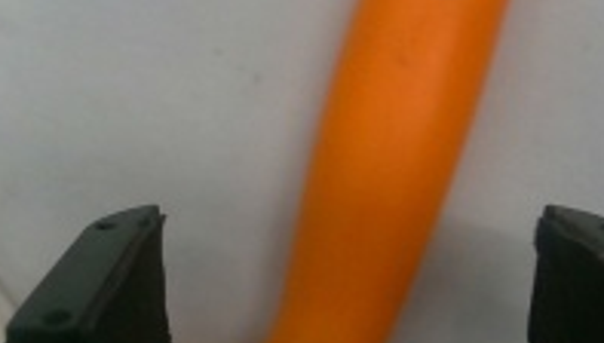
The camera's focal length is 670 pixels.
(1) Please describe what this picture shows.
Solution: A smooth, elongated orange object lies on a pale grey surface between the two dark fingers of a gripper.
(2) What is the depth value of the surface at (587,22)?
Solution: approx. 12.3 cm
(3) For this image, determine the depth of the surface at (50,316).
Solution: approx. 6.9 cm
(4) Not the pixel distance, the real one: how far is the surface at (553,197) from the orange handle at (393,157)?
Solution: approx. 3.5 cm
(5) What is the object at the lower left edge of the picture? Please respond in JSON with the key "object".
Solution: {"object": "dark gripper finger"}
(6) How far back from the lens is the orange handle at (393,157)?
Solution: approx. 10.8 cm
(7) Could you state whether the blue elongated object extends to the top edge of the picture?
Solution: It does, but it is orange, not blue.
